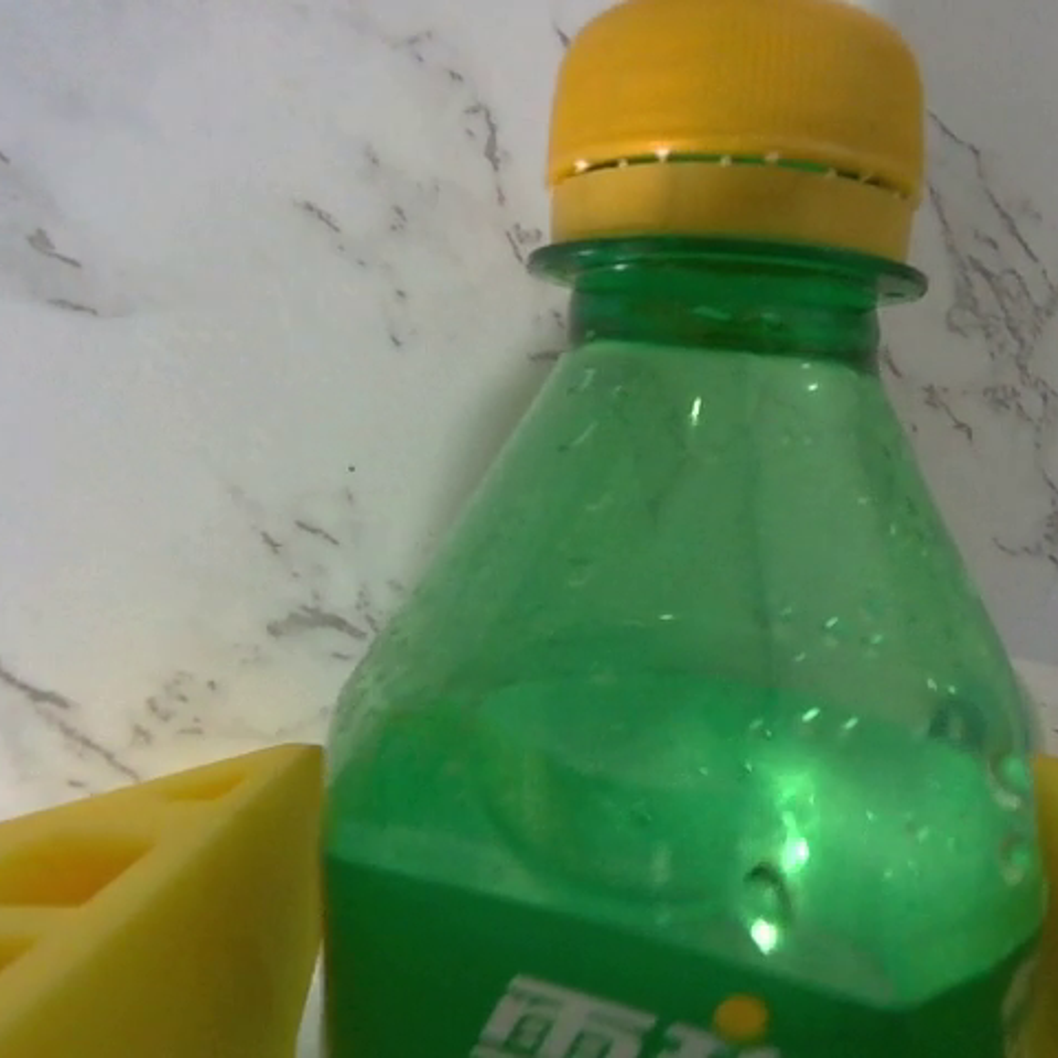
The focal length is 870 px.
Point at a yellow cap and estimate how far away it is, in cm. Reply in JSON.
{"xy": [737, 113], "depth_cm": 7.7}
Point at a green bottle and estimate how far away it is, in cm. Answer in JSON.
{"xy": [677, 664], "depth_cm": 7.0}
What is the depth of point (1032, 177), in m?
0.118
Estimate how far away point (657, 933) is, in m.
0.064
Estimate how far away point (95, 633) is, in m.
0.088
